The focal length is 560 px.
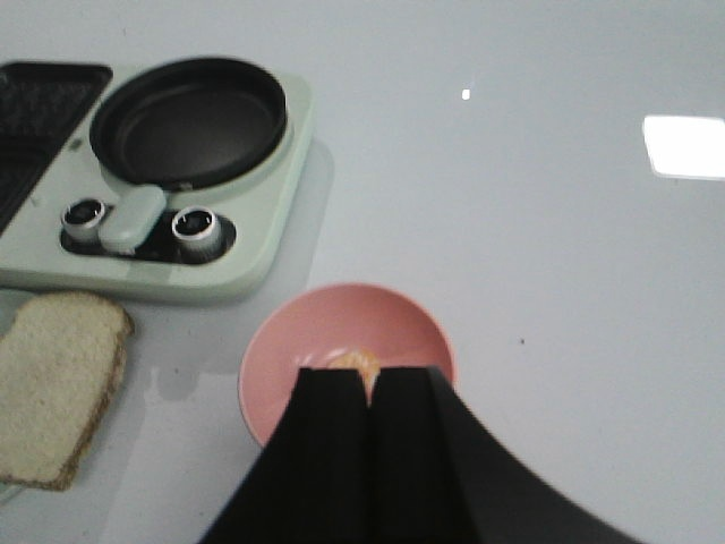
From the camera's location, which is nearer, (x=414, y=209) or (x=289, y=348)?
(x=289, y=348)

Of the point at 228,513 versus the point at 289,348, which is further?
the point at 289,348

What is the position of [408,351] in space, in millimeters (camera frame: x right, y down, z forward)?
(34, 65, 388)

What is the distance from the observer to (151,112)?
0.515 meters

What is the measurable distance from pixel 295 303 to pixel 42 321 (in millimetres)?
192

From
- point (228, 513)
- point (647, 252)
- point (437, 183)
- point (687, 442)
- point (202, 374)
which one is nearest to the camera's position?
point (228, 513)

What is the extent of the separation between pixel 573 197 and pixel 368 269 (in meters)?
0.196

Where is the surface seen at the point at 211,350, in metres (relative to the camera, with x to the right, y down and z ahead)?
(-0.113, 0.070, 0.427)

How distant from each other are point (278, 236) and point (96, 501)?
8.54 inches

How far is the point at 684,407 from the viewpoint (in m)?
0.379

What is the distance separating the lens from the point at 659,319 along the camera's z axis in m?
0.420

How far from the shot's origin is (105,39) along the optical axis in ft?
2.312

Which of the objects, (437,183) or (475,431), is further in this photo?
(437,183)

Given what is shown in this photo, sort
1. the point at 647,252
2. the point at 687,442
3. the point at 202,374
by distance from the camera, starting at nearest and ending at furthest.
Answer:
the point at 687,442 → the point at 202,374 → the point at 647,252

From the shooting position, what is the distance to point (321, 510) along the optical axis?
7.0 centimetres

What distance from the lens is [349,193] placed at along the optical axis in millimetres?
517

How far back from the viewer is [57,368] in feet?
1.281

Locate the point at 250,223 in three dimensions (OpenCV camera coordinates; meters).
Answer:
(-0.082, -0.027, 0.423)

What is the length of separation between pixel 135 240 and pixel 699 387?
1.297 feet

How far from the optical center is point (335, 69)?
63.4 cm

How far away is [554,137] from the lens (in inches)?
21.48

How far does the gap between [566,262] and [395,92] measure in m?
0.267

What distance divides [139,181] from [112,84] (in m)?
0.156
